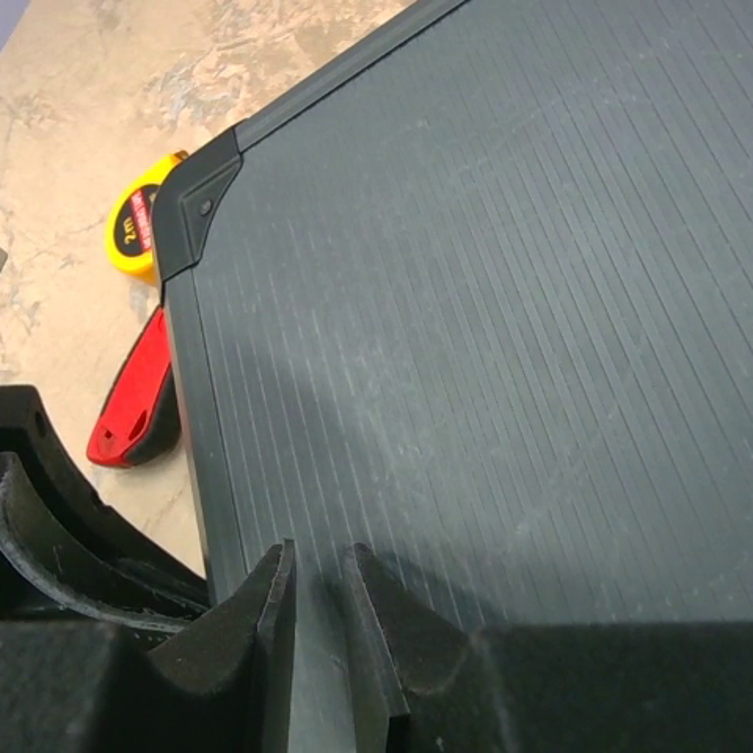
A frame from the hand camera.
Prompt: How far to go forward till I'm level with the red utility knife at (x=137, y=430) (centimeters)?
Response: It's 13.8 centimeters.

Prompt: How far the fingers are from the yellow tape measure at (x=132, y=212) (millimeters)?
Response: Approximately 261 millimeters.

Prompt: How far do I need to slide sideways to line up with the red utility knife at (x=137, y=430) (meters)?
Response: 0.087 meters to the left, approximately.

